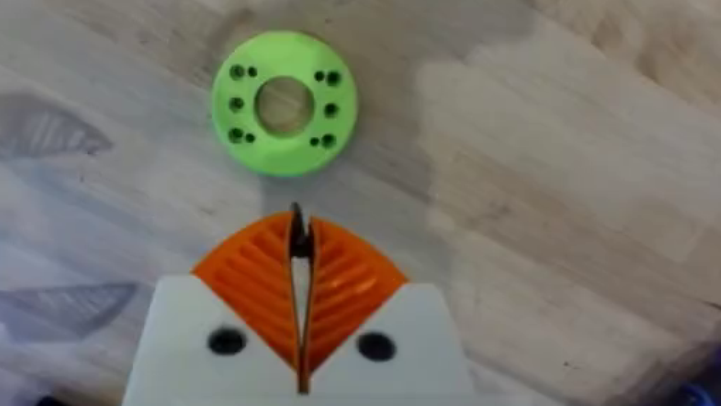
Input: What's the actual width across the lime-green disc near <282, 54>?
Output: approximately 8.9 centimetres
Input: Range to the lime-green disc near <282, 54>?
Output: approximately 30.8 centimetres
